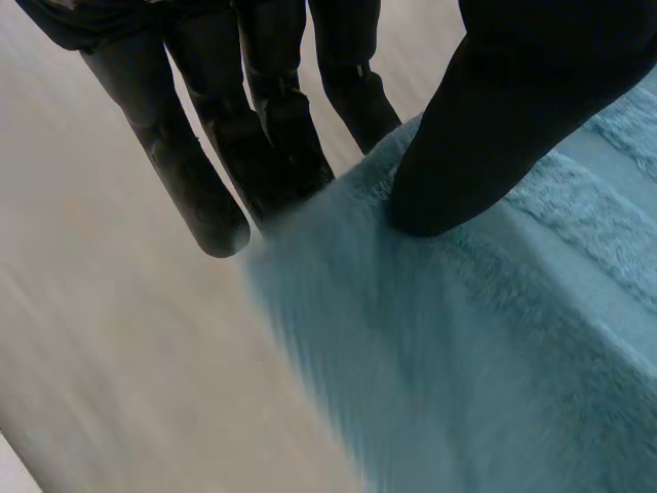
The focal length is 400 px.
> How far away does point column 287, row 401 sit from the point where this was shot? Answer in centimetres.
Point column 287, row 401 has a depth from the camera of 53.4 cm.
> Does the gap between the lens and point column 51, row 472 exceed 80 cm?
No
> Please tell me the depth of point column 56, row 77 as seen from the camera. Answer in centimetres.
Point column 56, row 77 has a depth from the camera of 57.3 cm.
